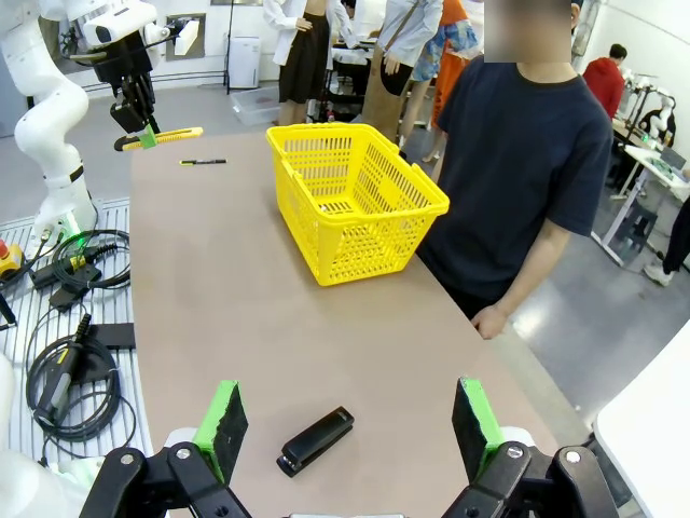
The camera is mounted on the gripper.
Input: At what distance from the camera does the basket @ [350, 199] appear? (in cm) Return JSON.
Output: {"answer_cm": 95.7}
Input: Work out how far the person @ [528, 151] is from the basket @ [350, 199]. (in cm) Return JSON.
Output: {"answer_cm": 43.8}
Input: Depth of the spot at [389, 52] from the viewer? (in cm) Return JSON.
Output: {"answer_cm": 189.6}
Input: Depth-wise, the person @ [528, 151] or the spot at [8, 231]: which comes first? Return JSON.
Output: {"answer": "person @ [528, 151]"}
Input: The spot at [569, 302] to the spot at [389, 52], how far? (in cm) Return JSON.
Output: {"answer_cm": 190.8}
